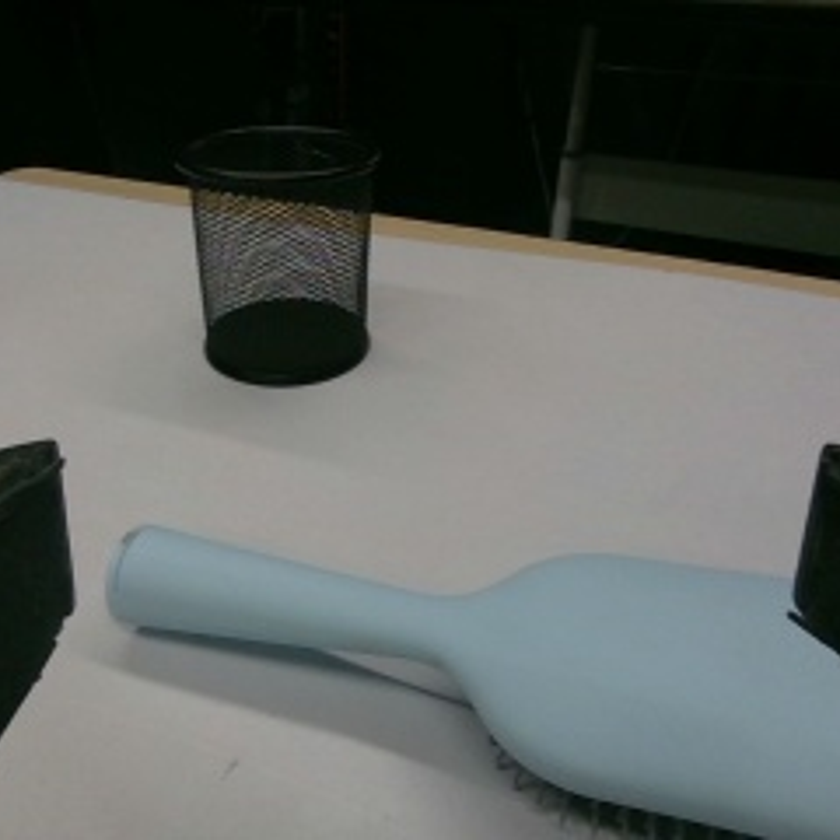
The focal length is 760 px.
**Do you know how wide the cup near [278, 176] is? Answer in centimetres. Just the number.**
7.4

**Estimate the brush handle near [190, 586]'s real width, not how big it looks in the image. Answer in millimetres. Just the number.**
21

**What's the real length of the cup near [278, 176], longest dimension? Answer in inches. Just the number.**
5.0

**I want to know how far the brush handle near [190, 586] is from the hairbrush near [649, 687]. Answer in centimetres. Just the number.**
11.9

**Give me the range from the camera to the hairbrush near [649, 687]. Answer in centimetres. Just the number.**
16.7

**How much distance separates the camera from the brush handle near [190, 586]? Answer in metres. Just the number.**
0.210

